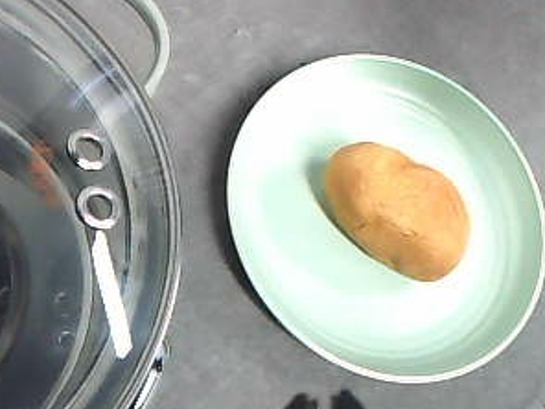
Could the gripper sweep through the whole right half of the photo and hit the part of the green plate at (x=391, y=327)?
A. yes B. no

A

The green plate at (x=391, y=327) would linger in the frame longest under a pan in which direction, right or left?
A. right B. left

A

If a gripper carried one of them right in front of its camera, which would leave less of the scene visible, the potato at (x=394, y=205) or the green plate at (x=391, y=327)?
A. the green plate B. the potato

A

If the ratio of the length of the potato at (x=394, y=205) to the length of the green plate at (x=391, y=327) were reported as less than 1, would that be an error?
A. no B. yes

A

